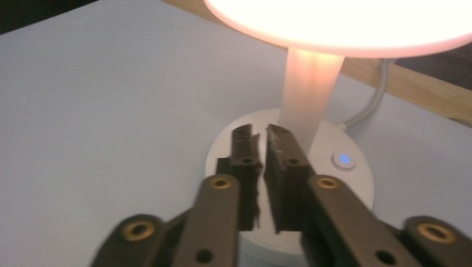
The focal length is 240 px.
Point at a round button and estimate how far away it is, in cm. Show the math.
Pixel: (343, 158)
Opposite edges: (333, 155), (354, 166)
Span in the image = √((354 − 333)² + (166 − 155)²) = 24 px
Physical span ≈ 1.6 cm
Depth = focal length × physical span ÷ span in the image = 240 × 1.6 ÷ 24 = 16.0 cm
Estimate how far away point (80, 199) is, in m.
0.184
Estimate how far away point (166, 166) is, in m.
0.203
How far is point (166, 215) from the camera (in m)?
0.176
